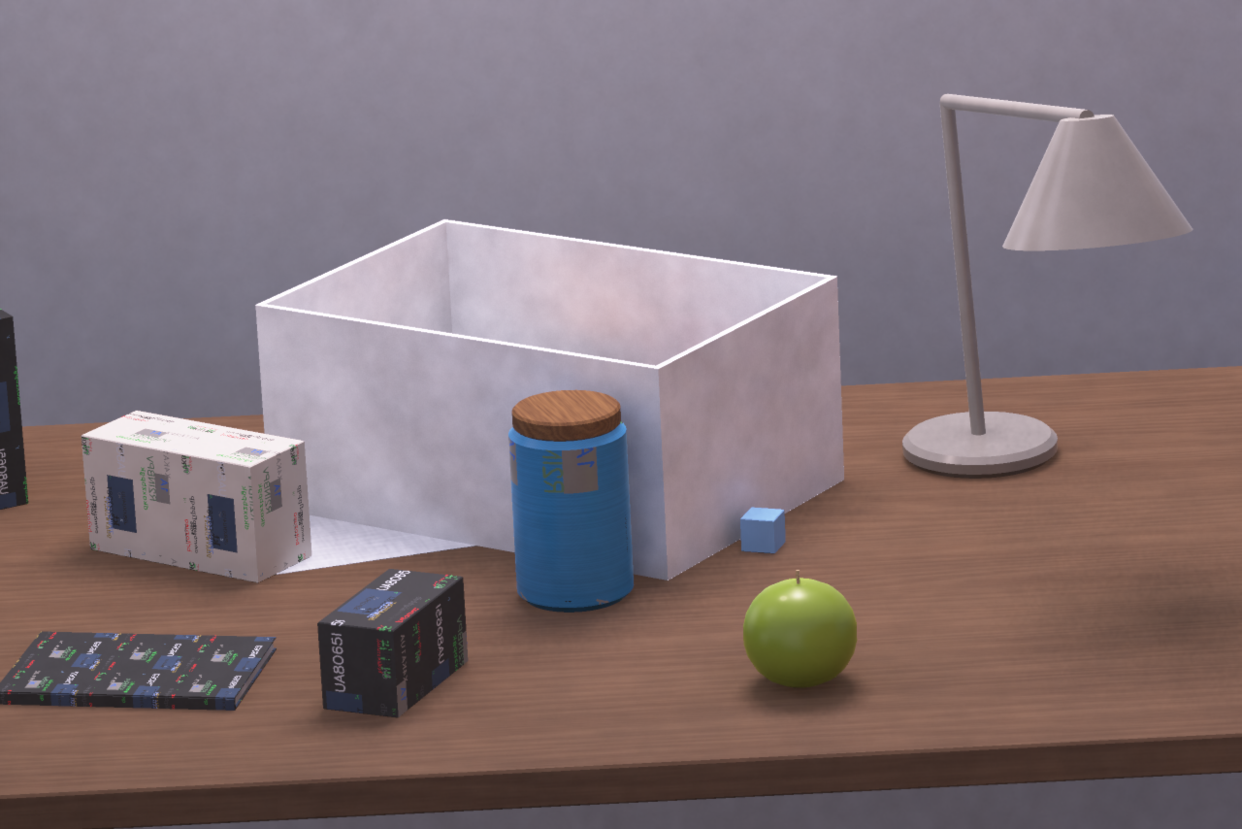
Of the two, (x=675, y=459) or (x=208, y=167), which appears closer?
(x=675, y=459)

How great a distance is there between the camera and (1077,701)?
4015mm

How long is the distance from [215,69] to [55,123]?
148 mm

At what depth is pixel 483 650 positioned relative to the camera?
4166 millimetres

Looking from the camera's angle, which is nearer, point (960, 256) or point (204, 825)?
point (960, 256)

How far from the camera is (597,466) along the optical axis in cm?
419.9

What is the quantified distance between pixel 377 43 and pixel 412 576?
0.870 metres

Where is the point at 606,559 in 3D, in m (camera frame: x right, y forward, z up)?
(-0.011, 4.225, -0.109)

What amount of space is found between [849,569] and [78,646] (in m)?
0.592

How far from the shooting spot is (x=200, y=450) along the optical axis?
4338 mm

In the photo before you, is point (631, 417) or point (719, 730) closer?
point (719, 730)

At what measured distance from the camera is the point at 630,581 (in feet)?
13.955

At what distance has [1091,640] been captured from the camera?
13.548 feet

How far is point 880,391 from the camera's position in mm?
4705

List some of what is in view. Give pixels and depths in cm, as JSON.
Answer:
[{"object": "box", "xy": [197, 496], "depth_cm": 433.7}]

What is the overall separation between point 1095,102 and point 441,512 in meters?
0.831

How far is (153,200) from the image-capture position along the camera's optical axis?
491.8cm

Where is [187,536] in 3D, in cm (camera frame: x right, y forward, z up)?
(-33.6, 435.4, -9.4)
